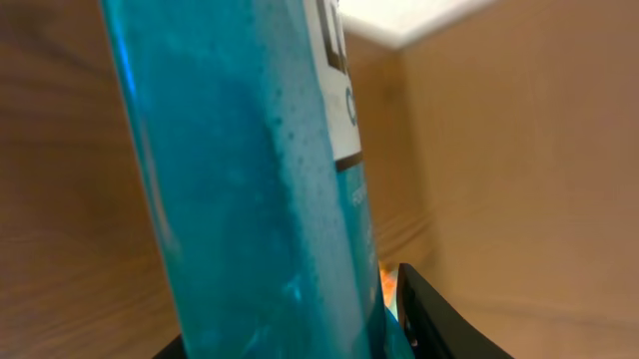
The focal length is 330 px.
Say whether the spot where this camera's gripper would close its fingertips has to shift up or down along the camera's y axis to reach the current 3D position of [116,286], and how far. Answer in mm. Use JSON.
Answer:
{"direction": "down", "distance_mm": 35}

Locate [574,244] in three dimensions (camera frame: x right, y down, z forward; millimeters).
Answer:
(333, 86, 414)

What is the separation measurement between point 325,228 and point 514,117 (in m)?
0.484

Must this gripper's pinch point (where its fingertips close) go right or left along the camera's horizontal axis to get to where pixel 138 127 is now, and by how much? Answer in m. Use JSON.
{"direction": "left", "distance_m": 0.030}

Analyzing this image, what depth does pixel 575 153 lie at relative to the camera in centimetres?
41.1

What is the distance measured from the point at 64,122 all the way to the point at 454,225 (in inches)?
19.33

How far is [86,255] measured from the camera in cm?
19.9

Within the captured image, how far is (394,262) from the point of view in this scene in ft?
1.393

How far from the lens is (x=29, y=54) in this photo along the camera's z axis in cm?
19.4

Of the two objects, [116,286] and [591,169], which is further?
[591,169]

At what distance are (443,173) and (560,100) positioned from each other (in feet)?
0.576

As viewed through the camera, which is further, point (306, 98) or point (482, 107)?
point (482, 107)

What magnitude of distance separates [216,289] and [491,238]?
50.4 centimetres

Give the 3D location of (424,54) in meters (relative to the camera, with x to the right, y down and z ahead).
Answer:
(0.171, -0.196, 0.509)

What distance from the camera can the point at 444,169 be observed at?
1.662 feet

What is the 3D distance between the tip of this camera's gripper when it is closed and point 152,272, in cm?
17.4

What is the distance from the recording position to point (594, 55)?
395 mm

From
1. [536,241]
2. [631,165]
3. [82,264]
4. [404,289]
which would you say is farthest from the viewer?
[536,241]

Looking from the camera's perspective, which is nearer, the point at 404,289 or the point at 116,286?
the point at 404,289

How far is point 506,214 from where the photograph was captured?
17.98 inches

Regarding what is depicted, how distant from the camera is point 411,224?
471 mm

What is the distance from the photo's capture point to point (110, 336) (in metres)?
0.201

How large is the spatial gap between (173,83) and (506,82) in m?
0.507

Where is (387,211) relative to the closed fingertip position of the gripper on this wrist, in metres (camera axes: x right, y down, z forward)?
(0.095, 0.010, 0.338)

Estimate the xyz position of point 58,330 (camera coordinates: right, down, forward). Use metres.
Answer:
(-0.149, 0.088, 0.185)

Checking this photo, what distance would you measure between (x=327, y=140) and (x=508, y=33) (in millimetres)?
502

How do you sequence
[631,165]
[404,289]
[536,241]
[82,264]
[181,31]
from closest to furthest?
[181,31], [404,289], [82,264], [631,165], [536,241]
